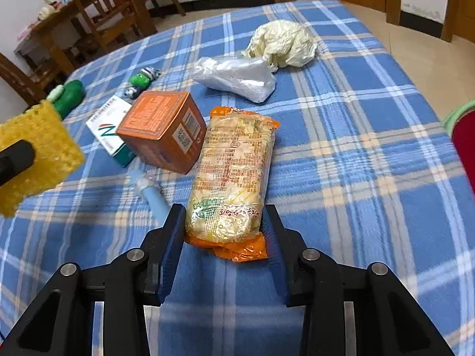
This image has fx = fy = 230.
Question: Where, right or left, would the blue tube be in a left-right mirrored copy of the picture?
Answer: right

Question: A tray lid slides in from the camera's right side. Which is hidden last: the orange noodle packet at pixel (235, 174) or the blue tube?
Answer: the blue tube

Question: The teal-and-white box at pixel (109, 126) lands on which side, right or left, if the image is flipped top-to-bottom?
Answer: left

